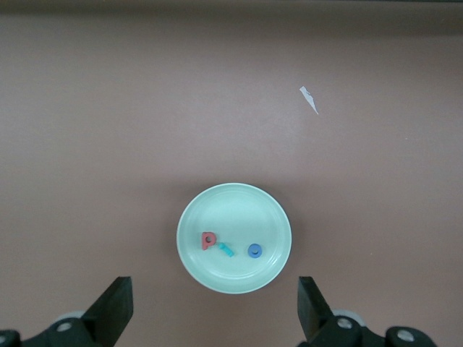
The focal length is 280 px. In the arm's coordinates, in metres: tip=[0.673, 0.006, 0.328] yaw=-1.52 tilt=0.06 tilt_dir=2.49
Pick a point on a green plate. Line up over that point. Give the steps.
Green plate: pixel (243, 216)
Where the gripper would land: (234, 188)
Gap right in the picture ≈ 0.013 m
Gap up in the picture ≈ -0.053 m
Picture right, in the arm's axes = (cos(yaw), sin(yaw)) = (cos(-1.52), sin(-1.52)) = (0.051, -0.999)
Picture up, in the arm's axes = (-sin(yaw), cos(yaw)) = (0.999, 0.051)
Move = gap right × picture right + gap up × picture up = 0.013 × (0.051, -0.999) + (-0.053) × (0.999, 0.051) = (-0.052, -0.016) m
New position = tip + move = (0.673, 0.006) + (-0.052, -0.016) = (0.621, -0.010) m
Distance to move = √((-0.052)² + (-0.016)²) = 0.054 m
Lined up already (within 0.02 m)? 0.054 ≥ 0.02, so no
